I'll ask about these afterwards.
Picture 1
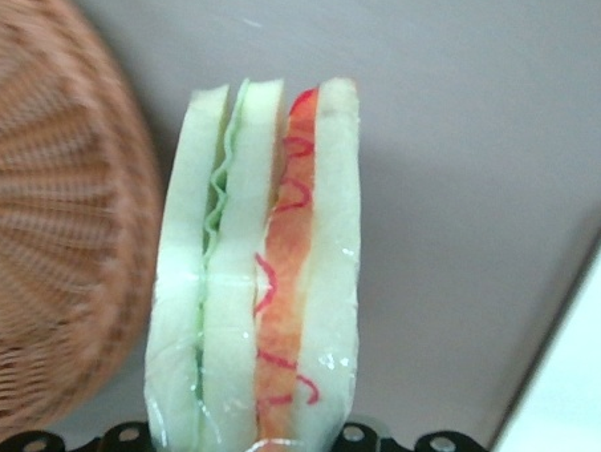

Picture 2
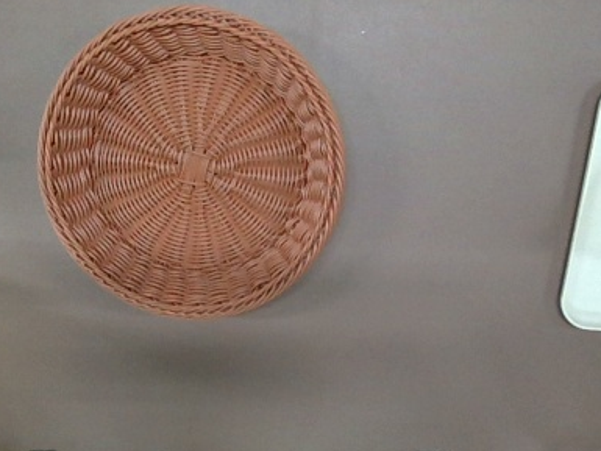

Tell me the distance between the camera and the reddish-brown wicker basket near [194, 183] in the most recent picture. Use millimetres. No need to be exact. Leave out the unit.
619

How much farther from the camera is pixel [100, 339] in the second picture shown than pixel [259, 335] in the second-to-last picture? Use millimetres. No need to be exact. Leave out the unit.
544

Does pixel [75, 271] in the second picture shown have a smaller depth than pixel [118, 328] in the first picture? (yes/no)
no

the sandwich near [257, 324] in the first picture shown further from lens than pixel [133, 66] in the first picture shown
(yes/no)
no

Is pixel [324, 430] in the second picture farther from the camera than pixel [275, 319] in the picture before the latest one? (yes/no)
yes

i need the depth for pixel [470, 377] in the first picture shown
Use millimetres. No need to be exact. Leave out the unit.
352

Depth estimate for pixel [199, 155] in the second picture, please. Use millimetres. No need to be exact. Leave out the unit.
614

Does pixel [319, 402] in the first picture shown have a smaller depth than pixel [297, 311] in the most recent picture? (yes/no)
yes

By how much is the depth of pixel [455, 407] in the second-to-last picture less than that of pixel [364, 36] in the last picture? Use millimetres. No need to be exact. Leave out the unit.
254

